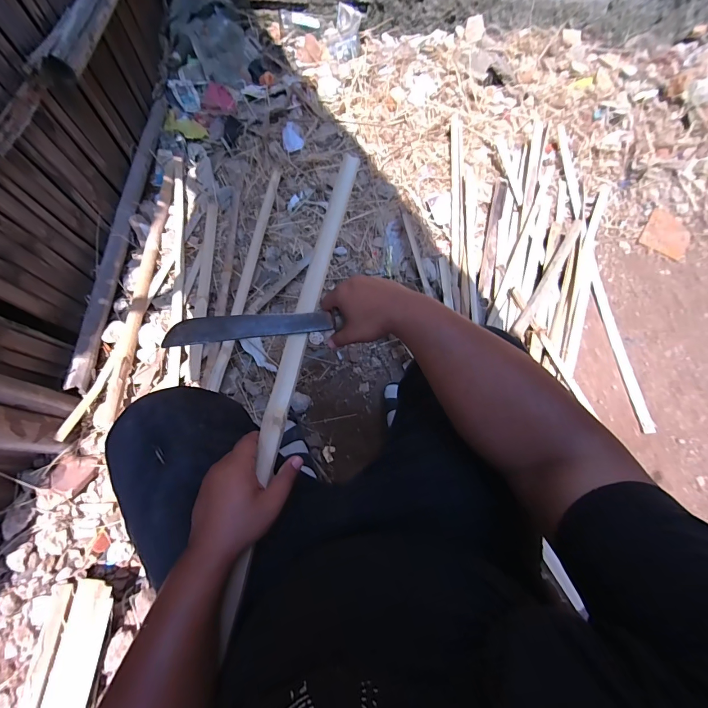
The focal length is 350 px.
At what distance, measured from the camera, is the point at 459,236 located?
3.182 ft

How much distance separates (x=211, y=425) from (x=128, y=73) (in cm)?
116.3

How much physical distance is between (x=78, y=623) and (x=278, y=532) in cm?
51.8

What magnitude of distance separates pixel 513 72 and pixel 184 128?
111.5 cm

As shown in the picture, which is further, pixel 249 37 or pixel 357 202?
pixel 249 37

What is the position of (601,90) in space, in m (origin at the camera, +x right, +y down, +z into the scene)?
(0.855, -0.910, 1.232)

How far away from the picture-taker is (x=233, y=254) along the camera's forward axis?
3.086 ft

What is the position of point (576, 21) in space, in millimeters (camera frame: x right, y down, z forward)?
(827, -1235, 1330)

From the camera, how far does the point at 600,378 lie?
0.88 m

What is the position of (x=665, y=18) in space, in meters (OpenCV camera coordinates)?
(1.191, -1.280, 1.366)

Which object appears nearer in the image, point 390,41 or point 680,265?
point 680,265

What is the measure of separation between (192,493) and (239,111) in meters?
1.21

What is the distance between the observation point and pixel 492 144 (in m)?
1.08

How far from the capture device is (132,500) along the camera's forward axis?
402 mm

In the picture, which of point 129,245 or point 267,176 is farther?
point 267,176

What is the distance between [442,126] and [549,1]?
696 mm

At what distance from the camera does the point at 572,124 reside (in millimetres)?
1158

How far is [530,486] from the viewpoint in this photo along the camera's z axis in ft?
1.05

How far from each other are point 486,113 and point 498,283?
633mm

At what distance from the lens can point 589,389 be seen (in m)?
0.87

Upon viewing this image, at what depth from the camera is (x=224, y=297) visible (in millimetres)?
865

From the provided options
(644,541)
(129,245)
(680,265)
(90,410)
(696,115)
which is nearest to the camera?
(644,541)

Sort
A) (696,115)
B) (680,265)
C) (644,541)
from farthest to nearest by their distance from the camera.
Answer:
(696,115), (680,265), (644,541)
